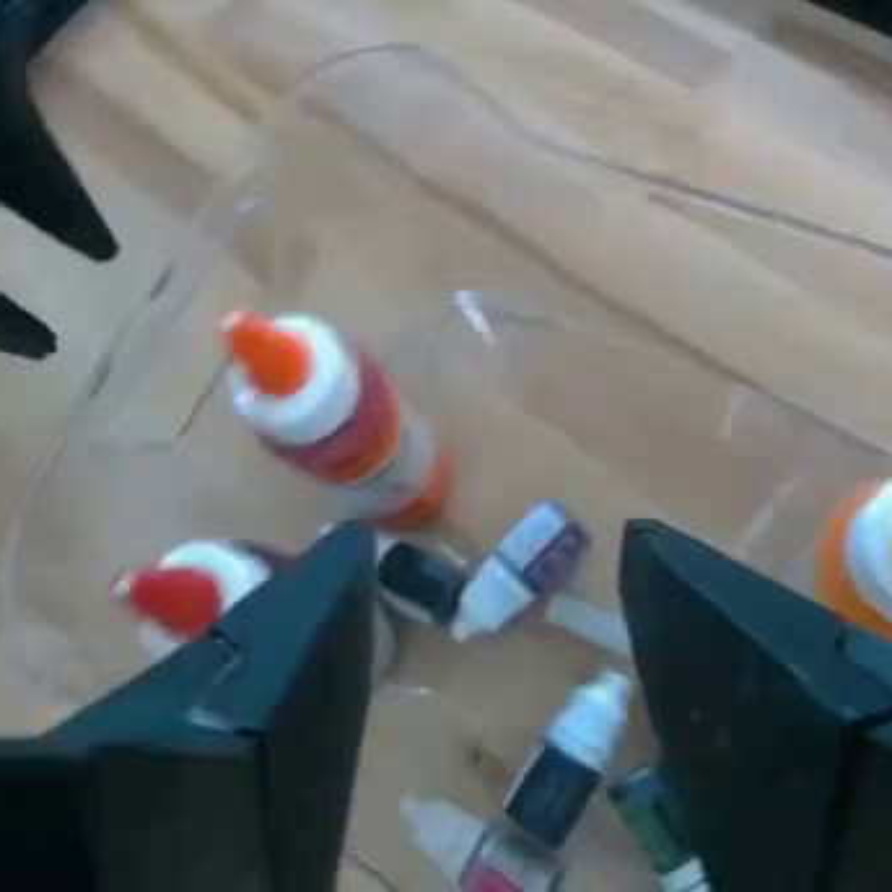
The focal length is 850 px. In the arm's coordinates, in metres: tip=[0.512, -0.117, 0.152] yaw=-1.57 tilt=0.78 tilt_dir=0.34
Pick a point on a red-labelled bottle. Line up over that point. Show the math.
Red-labelled bottle: pixel (317, 400)
Spot straight below the gripper: (640, 670)
Gap right in the picture ≈ -0.058 m
Gap up in the picture ≈ 0.052 m
Picture right, in the arm's axes = (cos(yaw), sin(yaw)) = (cos(-1.57), sin(-1.57)) = (0.001, -1.000)
Picture up, in the arm's axes = (-sin(yaw), cos(yaw)) = (1.000, 0.001)
Move = gap right × picture right + gap up × picture up = -0.058 × (0.001, -1.000) + 0.052 × (1.000, 0.001) = (0.052, 0.058) m
Target = tip + move = (0.512, -0.117) + (0.052, 0.058) = (0.564, -0.059) m
Distance to move = √(0.052² + 0.058²) = 0.078 m
Lined up before the move (within 0.02 m)? 0.078 ≥ 0.02, so no
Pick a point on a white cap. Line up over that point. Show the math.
White cap: pixel (587, 727)
Spot straight below the gripper: (640, 670)
Gap right in the picture ≈ -0.014 m
Gap up in the picture ≈ -0.017 m
Picture right, in the arm's axes = (cos(yaw), sin(yaw)) = (cos(-1.57), sin(-1.57)) = (0.001, -1.000)
Picture up, in the arm's axes = (-sin(yaw), cos(yaw)) = (1.000, 0.001)
Move = gap right × picture right + gap up × picture up = -0.014 × (0.001, -1.000) + (-0.017) × (1.000, 0.001) = (-0.017, 0.014) m
Target = tip + move = (0.512, -0.117) + (-0.017, 0.014) = (0.495, -0.103) m
Distance to move = √((-0.017)² + 0.014²) = 0.022 m
Lined up before the move (within 0.02 m)? 0.022 ≥ 0.02, so no
